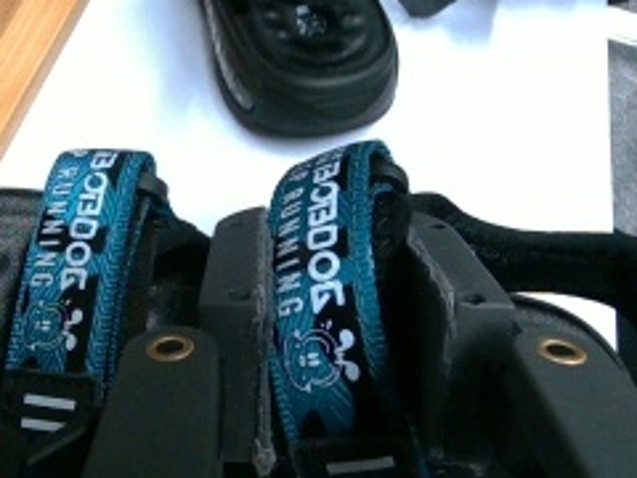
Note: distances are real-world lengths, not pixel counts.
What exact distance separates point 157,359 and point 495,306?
44 millimetres

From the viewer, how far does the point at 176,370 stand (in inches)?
2.64

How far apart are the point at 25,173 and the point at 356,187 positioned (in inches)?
6.01

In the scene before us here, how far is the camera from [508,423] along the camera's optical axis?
73 millimetres

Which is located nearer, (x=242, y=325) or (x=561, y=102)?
(x=242, y=325)

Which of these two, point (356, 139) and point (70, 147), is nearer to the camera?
point (70, 147)

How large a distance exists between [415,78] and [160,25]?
11.4cm

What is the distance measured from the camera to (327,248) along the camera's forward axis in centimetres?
9.6

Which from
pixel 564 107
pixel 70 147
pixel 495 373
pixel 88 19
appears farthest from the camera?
pixel 564 107

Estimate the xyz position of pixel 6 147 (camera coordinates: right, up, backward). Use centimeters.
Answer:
(-11.6, 3.4, -20.4)

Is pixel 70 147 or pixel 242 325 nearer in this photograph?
pixel 242 325

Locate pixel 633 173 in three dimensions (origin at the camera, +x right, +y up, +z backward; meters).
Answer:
(0.606, 0.127, -1.150)

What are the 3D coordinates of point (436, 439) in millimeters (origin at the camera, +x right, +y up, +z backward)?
(16, -28, -82)

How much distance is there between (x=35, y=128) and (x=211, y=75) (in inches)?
2.86

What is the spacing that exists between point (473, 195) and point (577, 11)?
0.132 metres

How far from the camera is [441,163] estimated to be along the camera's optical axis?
243mm

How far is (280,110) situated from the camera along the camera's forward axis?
21.4 centimetres

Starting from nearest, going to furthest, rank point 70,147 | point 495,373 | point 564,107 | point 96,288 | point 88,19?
point 495,373 → point 96,288 → point 70,147 → point 88,19 → point 564,107

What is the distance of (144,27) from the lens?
24.0cm

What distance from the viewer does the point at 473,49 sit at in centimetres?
27.3

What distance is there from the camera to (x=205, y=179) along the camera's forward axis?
0.218 meters

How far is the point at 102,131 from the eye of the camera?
21.7cm
